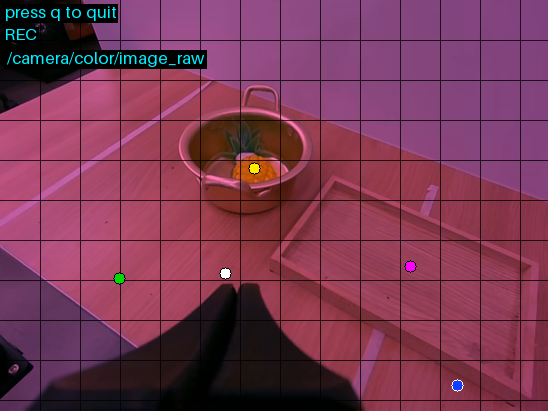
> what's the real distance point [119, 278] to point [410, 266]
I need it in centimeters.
32.5 centimeters
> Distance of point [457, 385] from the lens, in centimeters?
30.4 centimeters
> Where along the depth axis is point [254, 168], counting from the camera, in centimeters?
40.1 centimeters
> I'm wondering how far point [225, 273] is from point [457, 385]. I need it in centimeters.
25.1 centimeters
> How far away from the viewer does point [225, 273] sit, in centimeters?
37.0 centimeters
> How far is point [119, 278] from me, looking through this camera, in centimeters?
36.0 centimeters
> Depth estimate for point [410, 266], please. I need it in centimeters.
37.7 centimeters
